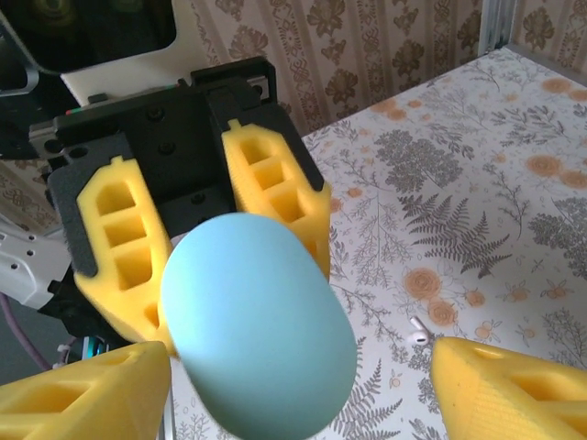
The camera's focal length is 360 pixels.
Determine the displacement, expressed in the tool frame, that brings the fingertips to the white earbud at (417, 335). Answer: 5.0 inches right, then 7.7 inches down, then 8.5 inches forward
